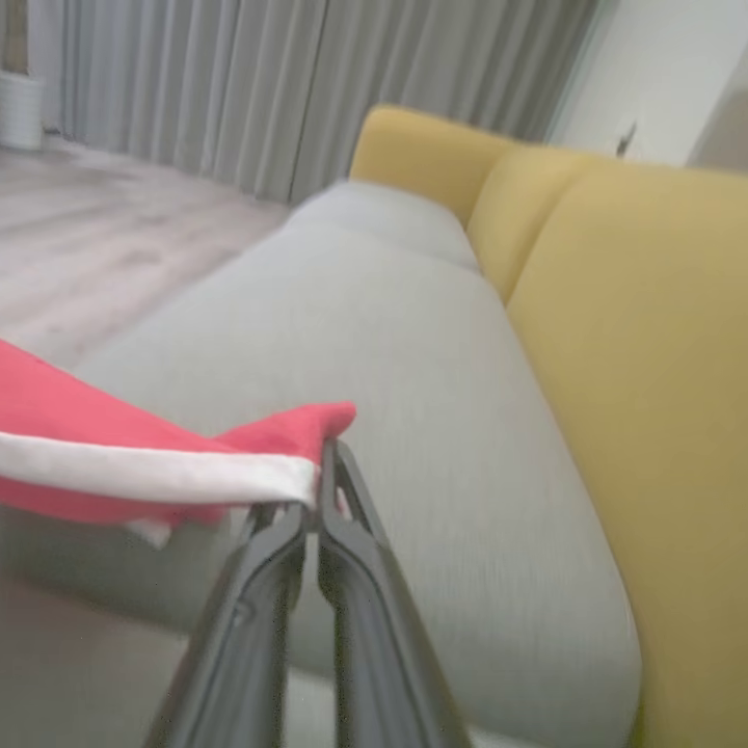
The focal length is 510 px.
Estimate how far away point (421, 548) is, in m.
0.392
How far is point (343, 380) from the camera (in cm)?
55.4
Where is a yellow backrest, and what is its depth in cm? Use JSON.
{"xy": [742, 308], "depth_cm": 46.7}
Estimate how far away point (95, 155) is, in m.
3.152
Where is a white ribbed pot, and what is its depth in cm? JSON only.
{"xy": [17, 91], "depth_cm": 260.9}
